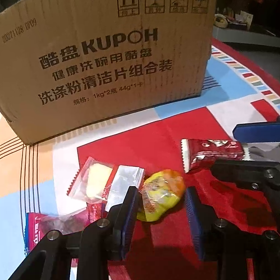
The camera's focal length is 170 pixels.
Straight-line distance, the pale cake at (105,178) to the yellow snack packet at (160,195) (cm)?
4.9 centimetres
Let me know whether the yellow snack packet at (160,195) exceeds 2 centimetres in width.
yes
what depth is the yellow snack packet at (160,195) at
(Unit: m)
0.120 metres
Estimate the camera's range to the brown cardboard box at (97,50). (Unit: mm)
117 millimetres
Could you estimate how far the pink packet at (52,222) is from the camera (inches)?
4.2 inches
